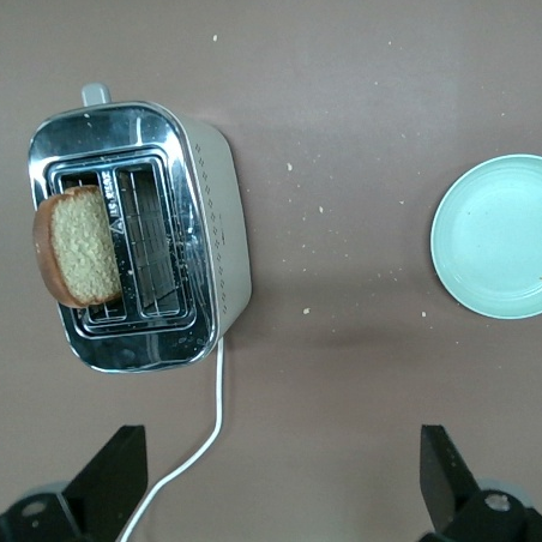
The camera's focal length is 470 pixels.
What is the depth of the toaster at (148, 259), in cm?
42.3
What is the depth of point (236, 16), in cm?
55.0
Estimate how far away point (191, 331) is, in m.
0.43
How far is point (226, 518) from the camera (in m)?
0.67
